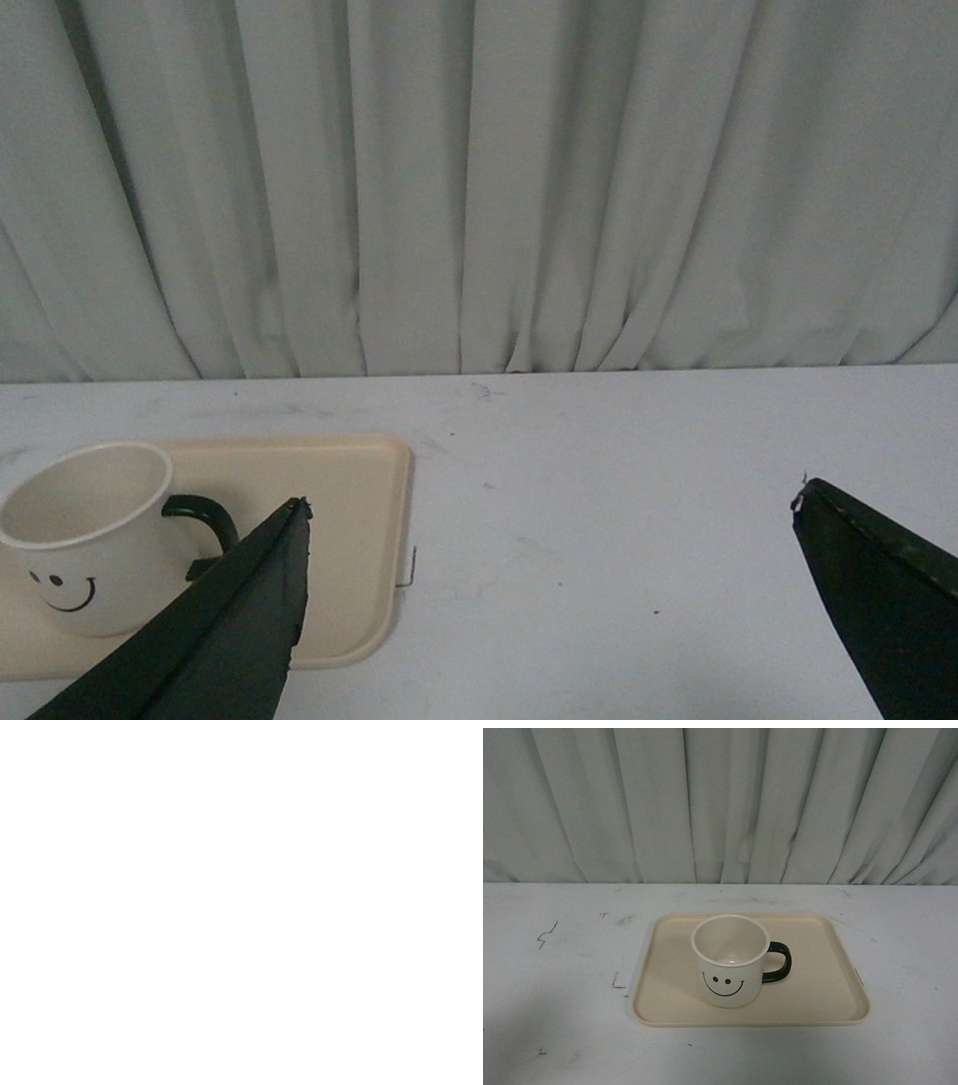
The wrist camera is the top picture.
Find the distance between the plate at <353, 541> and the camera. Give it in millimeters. 448 mm, roughly.
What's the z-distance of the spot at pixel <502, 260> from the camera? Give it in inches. 21.6 in, roughly.
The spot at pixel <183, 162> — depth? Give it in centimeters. Close to 49.2 cm.
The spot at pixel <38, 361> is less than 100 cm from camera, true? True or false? true
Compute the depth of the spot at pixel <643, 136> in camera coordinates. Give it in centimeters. About 48.6 cm.
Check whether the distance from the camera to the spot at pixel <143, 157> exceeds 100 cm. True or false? false
